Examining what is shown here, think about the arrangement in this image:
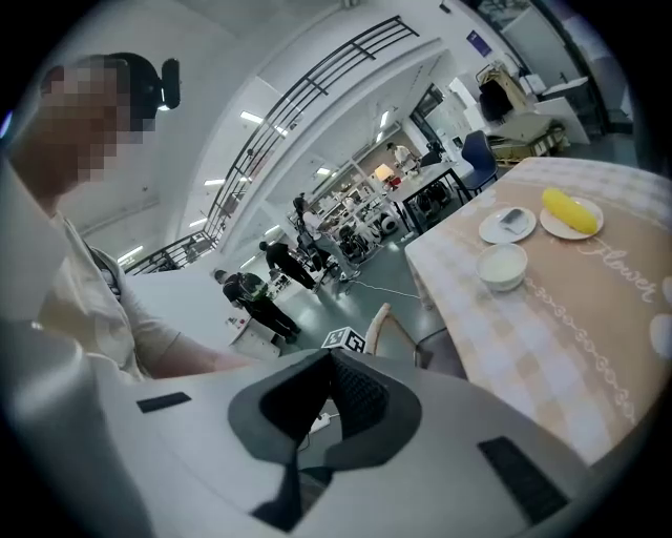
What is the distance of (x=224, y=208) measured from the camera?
3.86 meters

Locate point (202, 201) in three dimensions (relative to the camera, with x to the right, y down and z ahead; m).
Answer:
(-5.285, -2.939, 5.108)

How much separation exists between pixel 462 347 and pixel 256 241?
21.077 ft

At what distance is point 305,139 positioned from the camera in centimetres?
253.9

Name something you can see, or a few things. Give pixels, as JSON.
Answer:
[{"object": "table", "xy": [547, 336]}]

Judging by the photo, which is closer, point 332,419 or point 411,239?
point 332,419

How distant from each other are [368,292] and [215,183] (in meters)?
7.06

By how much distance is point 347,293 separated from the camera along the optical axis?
2.41 meters

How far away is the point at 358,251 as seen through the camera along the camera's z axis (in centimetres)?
313.7

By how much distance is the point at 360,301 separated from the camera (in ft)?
6.52

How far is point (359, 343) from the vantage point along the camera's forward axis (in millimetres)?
363

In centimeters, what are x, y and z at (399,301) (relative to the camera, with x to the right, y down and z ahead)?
(66.6, 27.5, 147.5)

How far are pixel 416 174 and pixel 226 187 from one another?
4525 mm

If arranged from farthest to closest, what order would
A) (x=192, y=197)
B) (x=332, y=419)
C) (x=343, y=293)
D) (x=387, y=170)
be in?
1. (x=192, y=197)
2. (x=343, y=293)
3. (x=387, y=170)
4. (x=332, y=419)

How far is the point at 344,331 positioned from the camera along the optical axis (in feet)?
1.22

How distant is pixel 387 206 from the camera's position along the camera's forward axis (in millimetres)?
3066

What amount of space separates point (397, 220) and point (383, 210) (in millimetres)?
368

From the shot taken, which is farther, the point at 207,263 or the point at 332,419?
the point at 207,263
